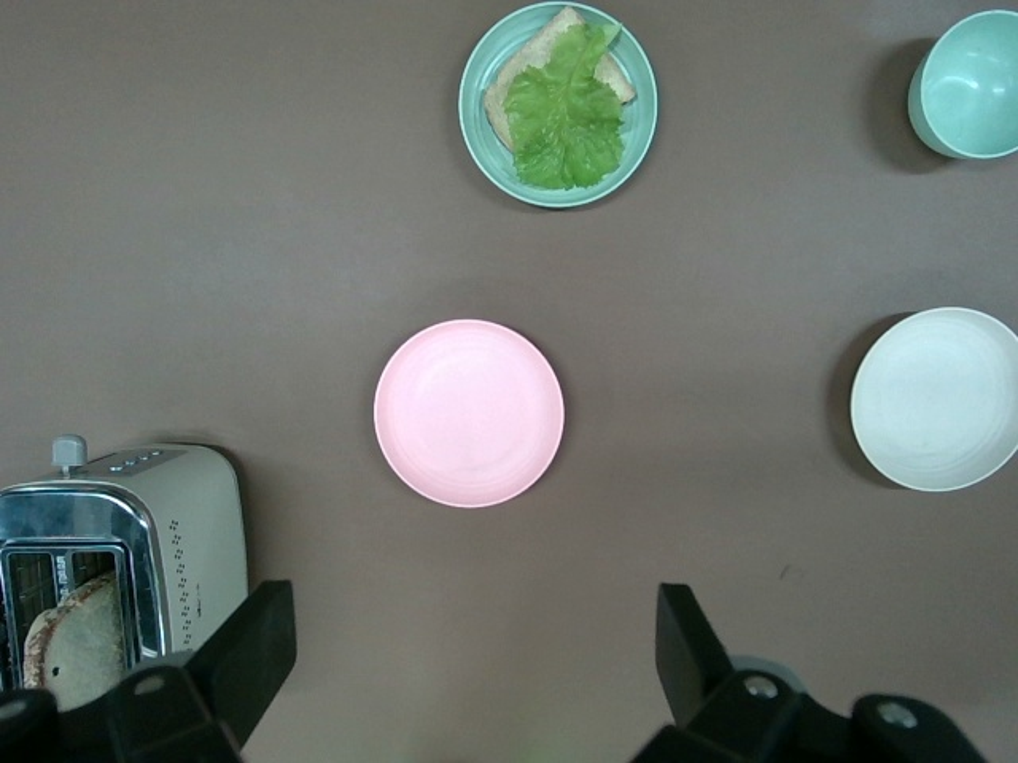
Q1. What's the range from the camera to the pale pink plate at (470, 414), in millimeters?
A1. Looks like 667 mm.

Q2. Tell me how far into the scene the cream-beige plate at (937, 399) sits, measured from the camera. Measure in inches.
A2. It's roughly 25.8 in from the lens.

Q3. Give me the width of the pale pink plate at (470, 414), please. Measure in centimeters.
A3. 20.1 cm wide.

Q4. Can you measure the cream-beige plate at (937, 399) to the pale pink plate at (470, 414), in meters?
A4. I get 0.502 m.

